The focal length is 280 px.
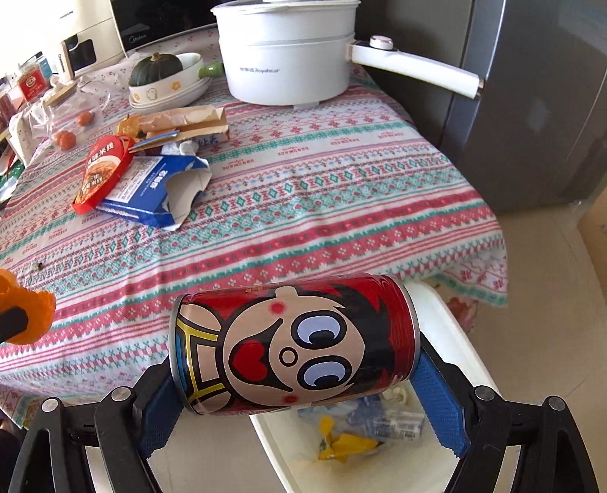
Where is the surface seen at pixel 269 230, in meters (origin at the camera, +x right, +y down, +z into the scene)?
(-0.034, -0.024, 0.272)

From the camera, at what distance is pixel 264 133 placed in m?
0.370

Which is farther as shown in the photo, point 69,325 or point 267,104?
point 267,104

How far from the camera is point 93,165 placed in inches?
11.18

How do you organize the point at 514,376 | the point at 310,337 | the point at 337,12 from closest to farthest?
the point at 310,337 → the point at 337,12 → the point at 514,376

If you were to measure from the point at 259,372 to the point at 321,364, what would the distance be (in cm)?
1.7

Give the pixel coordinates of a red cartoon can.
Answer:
(296,342)

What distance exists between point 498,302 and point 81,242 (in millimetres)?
553

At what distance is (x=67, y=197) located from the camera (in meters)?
0.331

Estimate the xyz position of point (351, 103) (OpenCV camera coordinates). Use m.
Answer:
(0.077, -0.251, 0.416)

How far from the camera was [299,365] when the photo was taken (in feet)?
0.238

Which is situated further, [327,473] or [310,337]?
[327,473]

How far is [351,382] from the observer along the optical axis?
0.249ft

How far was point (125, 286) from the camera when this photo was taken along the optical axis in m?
0.243

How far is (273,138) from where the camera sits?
36.1 centimetres

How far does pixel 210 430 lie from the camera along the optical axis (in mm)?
430

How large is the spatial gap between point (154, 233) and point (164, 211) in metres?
0.029

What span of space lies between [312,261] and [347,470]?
35.7 cm

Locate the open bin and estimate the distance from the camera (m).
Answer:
(456, 342), 0.257 m
